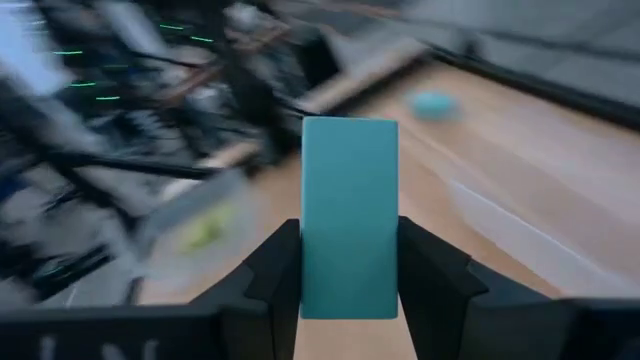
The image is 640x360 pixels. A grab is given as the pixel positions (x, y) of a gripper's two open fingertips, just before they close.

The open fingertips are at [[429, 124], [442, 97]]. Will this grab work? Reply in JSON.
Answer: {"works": true}

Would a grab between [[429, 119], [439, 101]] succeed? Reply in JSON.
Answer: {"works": true}

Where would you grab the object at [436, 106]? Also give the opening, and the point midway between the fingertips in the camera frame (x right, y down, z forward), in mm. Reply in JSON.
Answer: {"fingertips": [[411, 113], [457, 110]], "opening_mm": 78, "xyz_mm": [192, -107, 536]}

